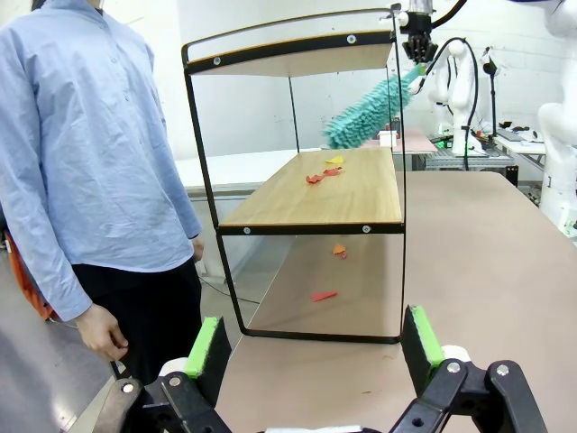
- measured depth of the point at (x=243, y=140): 2.480 metres.
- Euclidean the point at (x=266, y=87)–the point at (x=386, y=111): 2.460 metres.
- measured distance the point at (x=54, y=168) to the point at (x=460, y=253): 0.695 metres.
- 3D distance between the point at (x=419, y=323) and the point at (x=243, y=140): 2.524 metres.
